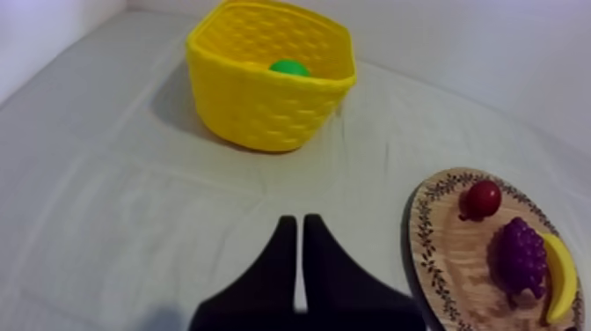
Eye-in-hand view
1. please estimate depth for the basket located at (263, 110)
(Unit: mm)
355
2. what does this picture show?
a dark gripper is pointing over a pale surface with a yellow basket and a round wooden plate of toy-like fruit on it.
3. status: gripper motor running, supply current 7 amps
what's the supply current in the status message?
the supply current is 7 amps.
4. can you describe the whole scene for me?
a yellow basket with something green and rounded inside sits at the back of a pale, cloth-like surface. on the right there's a round wooden plate with a patterned rim, holding a red fruit, a bunch of purple grapes and a yellow banana. the dark fingers of a gripper poke in from the bottom.
